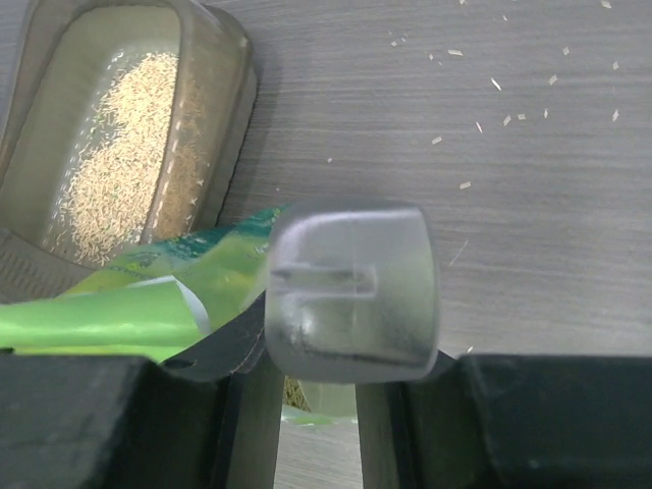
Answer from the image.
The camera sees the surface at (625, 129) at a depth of 13.4 inches.
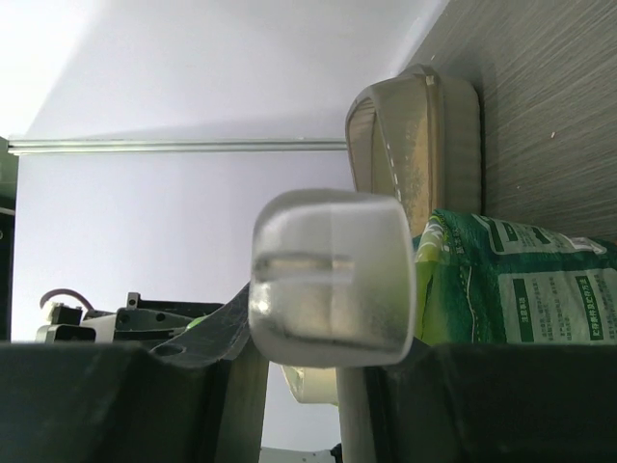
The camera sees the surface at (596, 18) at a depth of 10.8 inches.
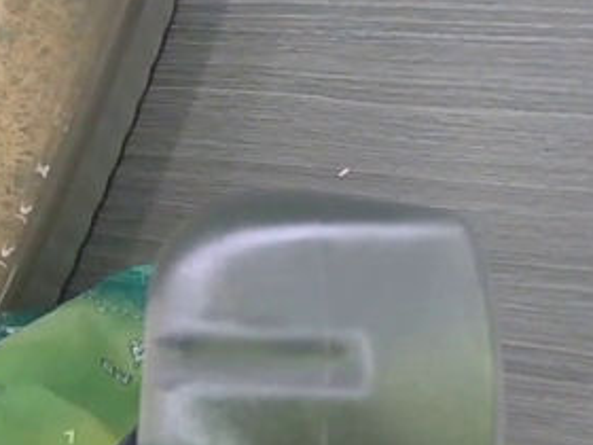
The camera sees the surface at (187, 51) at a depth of 15.6 inches.
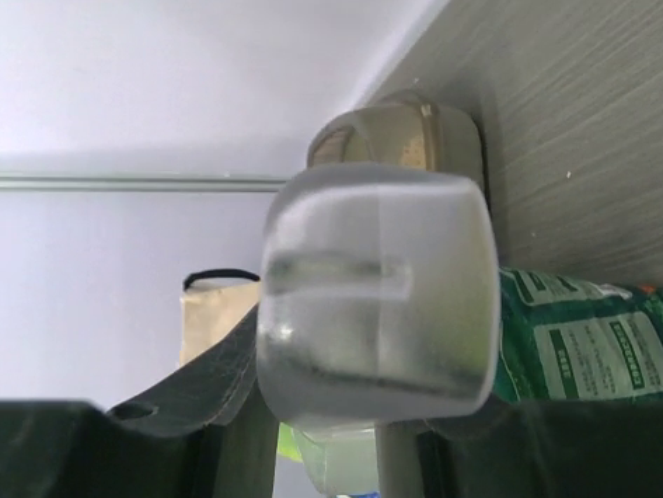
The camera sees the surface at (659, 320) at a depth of 12.5 inches.
